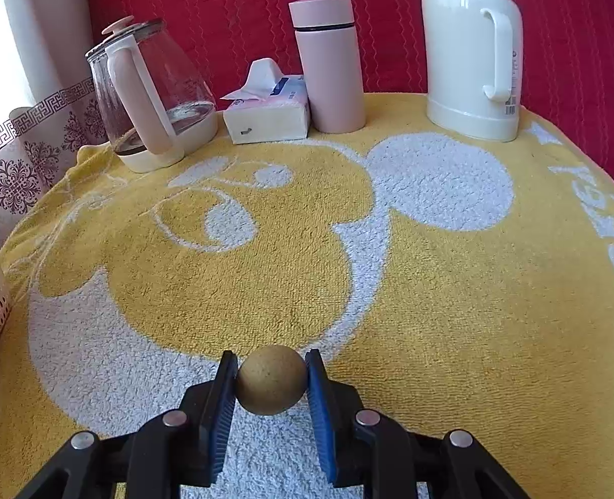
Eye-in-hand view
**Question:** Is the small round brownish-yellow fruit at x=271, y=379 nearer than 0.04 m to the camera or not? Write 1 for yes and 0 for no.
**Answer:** 0

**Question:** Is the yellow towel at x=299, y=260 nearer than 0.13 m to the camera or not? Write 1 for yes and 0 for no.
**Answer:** 0

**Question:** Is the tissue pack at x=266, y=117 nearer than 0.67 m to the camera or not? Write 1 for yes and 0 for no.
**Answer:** 1

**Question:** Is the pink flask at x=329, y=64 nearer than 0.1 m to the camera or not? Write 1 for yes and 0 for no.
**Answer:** 0

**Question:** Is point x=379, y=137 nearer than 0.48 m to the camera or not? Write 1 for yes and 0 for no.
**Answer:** 1

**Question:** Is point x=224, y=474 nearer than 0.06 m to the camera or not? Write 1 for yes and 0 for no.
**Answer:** 0

